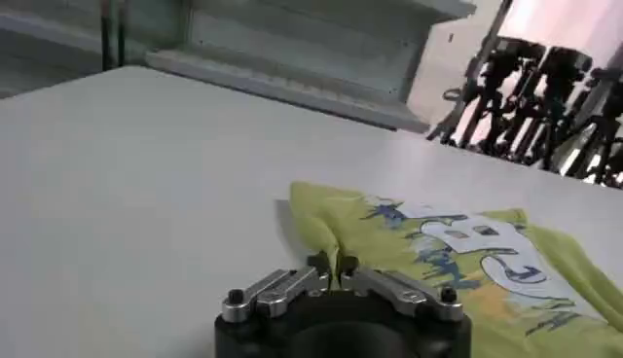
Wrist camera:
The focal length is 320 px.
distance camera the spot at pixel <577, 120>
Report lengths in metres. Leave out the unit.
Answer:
1.388
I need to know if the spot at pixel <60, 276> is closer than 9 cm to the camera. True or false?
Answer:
false
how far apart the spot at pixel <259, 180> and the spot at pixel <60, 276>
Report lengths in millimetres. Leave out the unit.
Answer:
169
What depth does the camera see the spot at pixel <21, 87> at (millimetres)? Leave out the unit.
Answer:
1276
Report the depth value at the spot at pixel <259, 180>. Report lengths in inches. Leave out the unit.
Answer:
11.9
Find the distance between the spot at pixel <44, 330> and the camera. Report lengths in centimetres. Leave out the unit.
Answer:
13.7
